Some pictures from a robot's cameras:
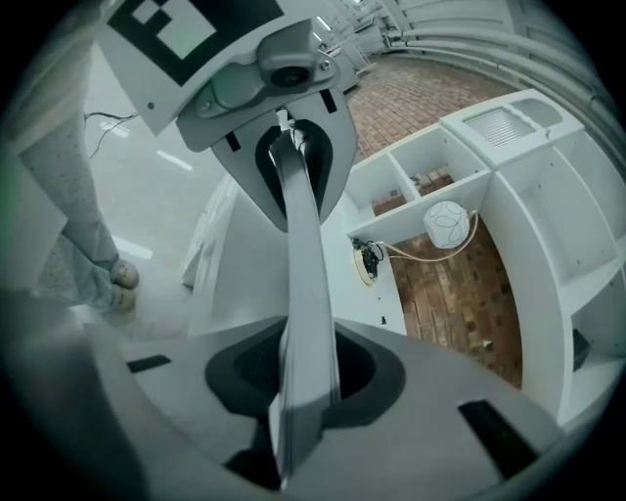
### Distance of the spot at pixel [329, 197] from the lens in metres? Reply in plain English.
Depth: 0.111 m.

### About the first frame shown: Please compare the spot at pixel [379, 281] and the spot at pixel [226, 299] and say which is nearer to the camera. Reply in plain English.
Closer: the spot at pixel [226, 299]

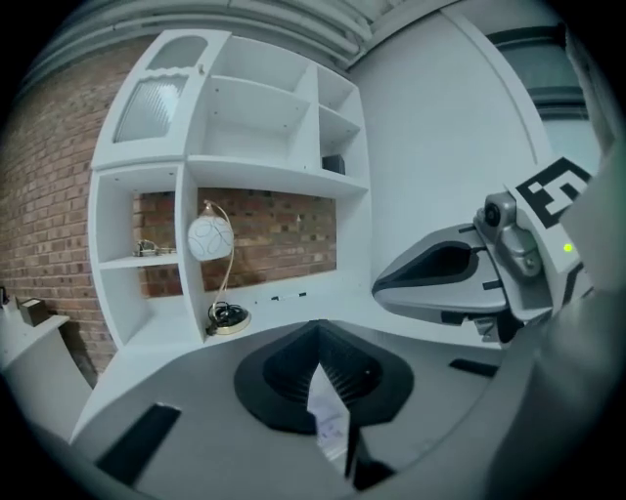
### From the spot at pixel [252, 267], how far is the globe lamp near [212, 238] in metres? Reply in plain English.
Approximately 0.364 m.

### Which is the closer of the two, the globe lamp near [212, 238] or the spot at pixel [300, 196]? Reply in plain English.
Going with the globe lamp near [212, 238].

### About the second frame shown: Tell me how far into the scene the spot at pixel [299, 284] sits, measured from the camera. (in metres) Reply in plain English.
Somewhere near 0.709 m.

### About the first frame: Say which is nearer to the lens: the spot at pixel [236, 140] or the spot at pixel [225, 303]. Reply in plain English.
The spot at pixel [236, 140] is in front.

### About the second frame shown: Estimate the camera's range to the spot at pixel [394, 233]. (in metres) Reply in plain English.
Maybe 0.861 m.

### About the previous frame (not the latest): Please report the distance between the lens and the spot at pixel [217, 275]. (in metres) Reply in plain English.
Estimated at 0.134 m.

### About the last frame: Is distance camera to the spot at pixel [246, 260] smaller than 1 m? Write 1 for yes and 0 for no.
1

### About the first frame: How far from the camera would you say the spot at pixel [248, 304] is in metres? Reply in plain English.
Its depth is about 0.145 m.

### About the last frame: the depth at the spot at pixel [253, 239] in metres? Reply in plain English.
Approximately 0.658 m.

